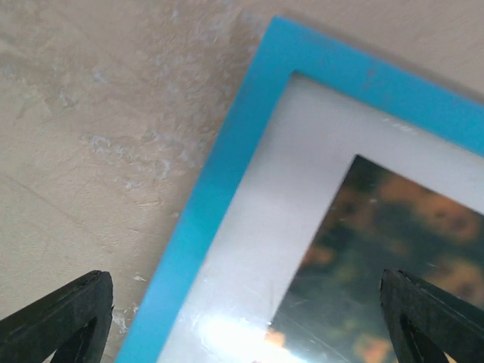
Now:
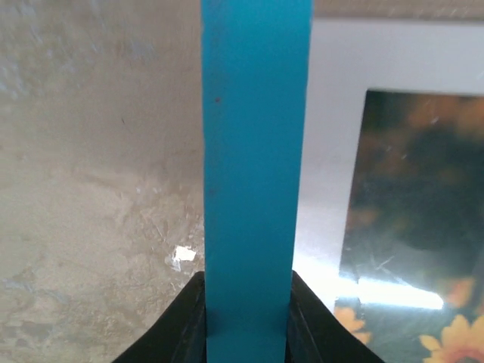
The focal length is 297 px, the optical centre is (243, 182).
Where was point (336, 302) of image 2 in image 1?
out of view
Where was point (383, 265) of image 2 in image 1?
out of view
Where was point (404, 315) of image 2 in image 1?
out of view
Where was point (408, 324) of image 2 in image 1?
out of view
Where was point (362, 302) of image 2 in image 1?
out of view
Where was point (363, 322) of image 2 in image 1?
out of view
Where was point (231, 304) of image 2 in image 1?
out of view
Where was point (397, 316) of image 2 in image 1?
out of view
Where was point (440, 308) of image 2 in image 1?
out of view
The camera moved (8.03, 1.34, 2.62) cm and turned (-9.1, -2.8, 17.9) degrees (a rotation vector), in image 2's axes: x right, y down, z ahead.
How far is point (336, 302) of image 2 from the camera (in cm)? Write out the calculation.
Same point in image 1: out of view, so can't triangulate
Depth by eye ≈ 14.8 cm
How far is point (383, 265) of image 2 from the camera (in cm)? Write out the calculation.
Same point in image 1: out of view, so can't triangulate
Depth by eye ≈ 14.2 cm
